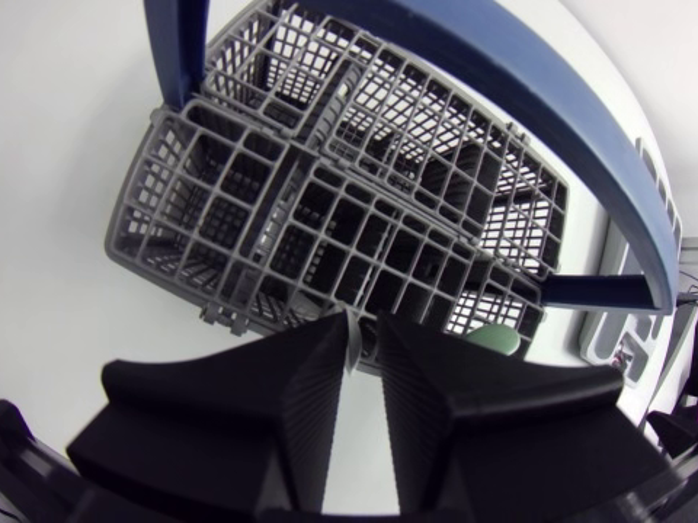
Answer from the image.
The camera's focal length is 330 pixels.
Looking at this photo, what's the depth of pixel (519,146)? Measure in centimetres. Just the number. 16
the depth at the grey cutlery basket at (277,218)? Measure in centimetres. Just the number. 13
Work out whether pixel (521,276) or pixel (370,67) is the more distant one. pixel (521,276)
Is pixel (621,279) or pixel (473,249) the nearer one? pixel (621,279)
how far pixel (519,146) from the grey cutlery basket at (277,218)
Measure in centimetres. Just the number. 14
Pixel (580,47) is how far from the camera? Measure in centimetres. Just the number. 38
the depth at pixel (256,336)? Measure in centimetres. Just the number. 24
distance pixel (580,47) and pixel (521,276)
Measure in centimetres. Just the number. 54
